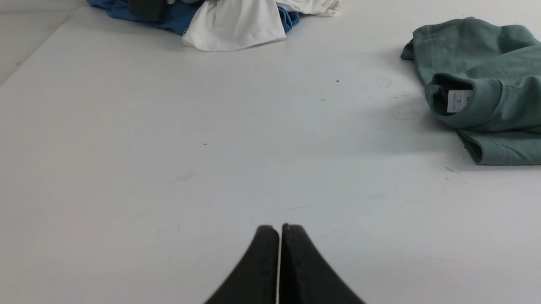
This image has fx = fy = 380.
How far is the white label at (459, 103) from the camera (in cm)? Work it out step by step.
True size ≈ 1.9 cm
Edge pixels: (459, 112), (460, 90)
Size in the image = √((460 − 459)² + (112 − 90)²) = 22 px
Depth = focal length × true size / size in the image = 380 × 1.9 / 22 = 32.8 cm
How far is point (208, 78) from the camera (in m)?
0.470
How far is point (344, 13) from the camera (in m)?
0.633
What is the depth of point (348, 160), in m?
0.345
